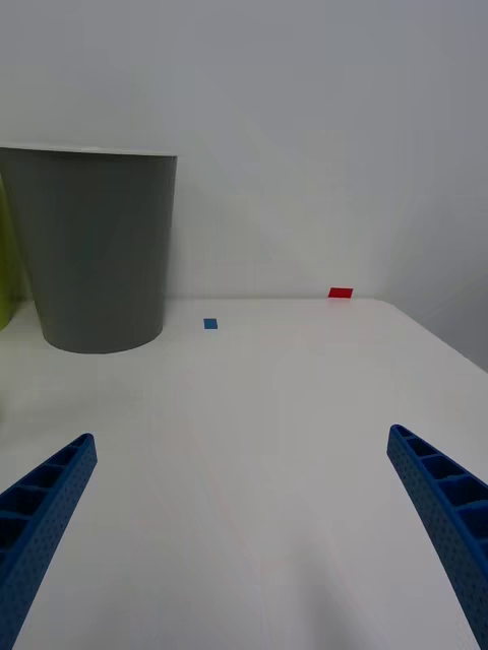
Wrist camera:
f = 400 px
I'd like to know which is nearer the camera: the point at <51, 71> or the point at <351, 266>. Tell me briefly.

The point at <51, 71>, I think.

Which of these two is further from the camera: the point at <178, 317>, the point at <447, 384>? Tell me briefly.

The point at <178, 317>, by depth.

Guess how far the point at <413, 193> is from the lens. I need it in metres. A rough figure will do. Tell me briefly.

I'd say 0.65 m.

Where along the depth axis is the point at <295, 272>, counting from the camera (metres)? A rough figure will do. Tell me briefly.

It's 0.69 m away.

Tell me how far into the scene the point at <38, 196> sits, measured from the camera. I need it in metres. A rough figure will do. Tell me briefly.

I'd say 0.39 m.

